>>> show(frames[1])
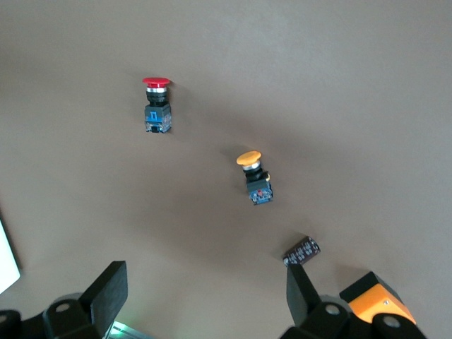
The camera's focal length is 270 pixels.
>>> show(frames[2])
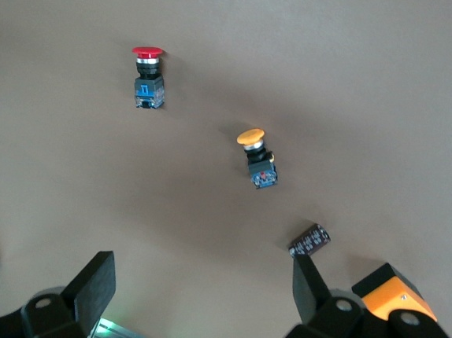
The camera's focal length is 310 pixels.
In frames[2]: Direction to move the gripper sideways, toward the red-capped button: left.
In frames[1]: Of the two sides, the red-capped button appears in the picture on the left.
